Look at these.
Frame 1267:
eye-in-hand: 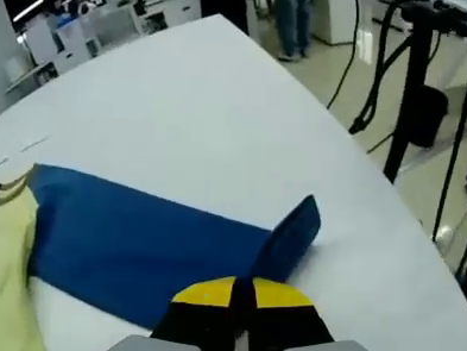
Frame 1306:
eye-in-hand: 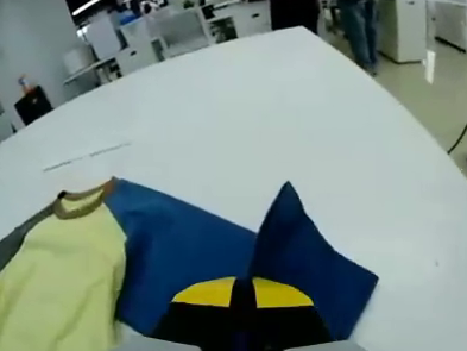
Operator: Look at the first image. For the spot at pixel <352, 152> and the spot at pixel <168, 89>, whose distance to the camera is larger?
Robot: spot at pixel <168, 89>
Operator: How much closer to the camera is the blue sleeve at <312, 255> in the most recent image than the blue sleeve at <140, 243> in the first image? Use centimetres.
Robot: 3.9
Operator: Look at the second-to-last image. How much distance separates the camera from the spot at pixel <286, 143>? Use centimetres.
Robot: 24.4
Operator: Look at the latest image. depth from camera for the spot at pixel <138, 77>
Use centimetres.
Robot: 76.3
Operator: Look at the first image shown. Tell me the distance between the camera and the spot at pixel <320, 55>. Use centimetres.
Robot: 219.0
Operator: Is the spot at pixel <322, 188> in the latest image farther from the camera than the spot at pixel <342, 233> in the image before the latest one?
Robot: yes
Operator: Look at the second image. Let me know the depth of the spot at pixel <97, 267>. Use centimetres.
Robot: 22.7
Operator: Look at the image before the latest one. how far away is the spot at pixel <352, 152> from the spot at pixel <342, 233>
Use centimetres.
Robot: 8.6
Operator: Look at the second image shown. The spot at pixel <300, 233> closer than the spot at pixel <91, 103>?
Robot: yes
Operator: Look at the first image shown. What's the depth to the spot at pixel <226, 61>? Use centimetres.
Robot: 40.7
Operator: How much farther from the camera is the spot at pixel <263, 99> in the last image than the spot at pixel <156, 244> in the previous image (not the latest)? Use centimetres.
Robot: 20.0
